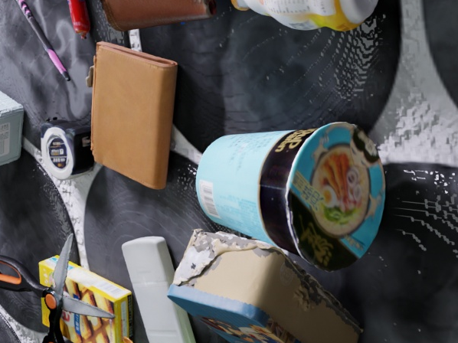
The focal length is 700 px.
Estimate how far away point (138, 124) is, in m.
0.700
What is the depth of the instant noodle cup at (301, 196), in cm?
56.0
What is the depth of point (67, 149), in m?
0.786
